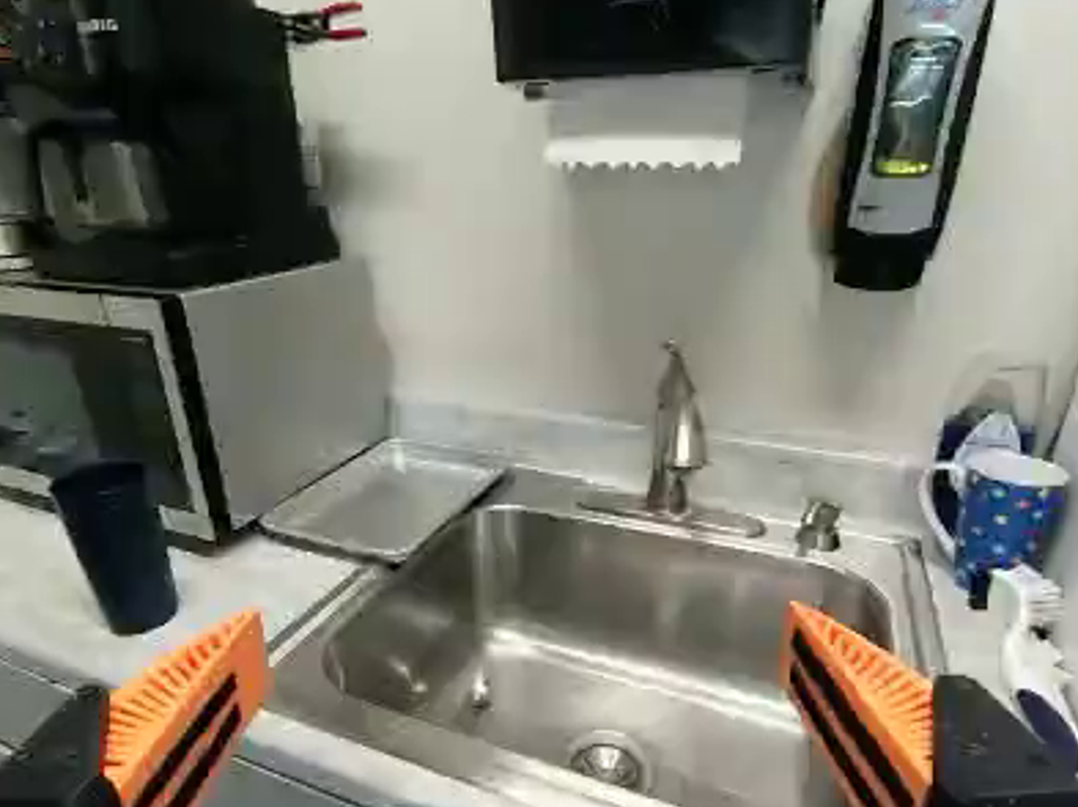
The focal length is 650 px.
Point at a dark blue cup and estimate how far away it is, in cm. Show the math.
Location: (113, 544)
Opposite edges: (89, 465), (156, 627)
Size in the image = sqrt((156 - 89)^2 + (627 - 465)^2) = 175 px
Actual size ≈ 17.4 cm
Distance = focal length * actual size / size in the image = 650 * 17.4 / 175 = 64.6 cm
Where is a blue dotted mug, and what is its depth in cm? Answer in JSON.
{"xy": [1010, 509], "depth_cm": 64.4}
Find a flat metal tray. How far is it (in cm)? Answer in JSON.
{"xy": [385, 498], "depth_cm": 89.5}
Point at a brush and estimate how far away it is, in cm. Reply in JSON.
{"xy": [1046, 682], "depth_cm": 55.3}
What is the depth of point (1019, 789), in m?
0.108
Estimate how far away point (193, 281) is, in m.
0.721
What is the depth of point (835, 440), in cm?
83.2
